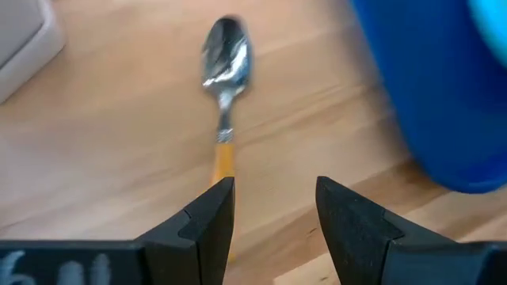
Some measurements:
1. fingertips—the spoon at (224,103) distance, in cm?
The gap is 12.0 centimeters.
